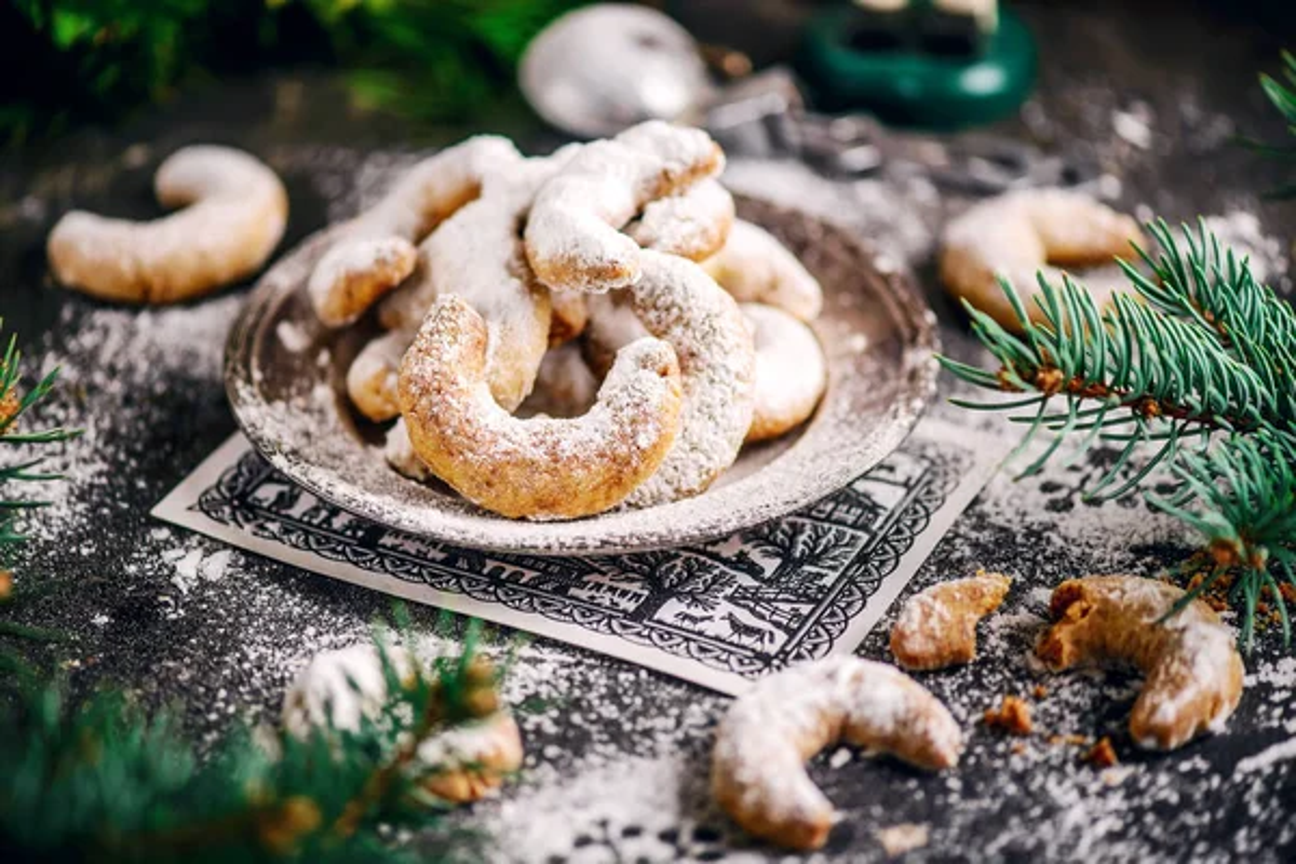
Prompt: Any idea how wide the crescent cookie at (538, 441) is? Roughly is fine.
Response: approximately 6 centimetres

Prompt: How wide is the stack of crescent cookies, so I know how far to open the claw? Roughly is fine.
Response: approximately 12 centimetres

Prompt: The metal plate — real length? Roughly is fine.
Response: approximately 17 centimetres

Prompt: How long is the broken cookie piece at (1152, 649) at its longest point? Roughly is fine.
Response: approximately 5 centimetres

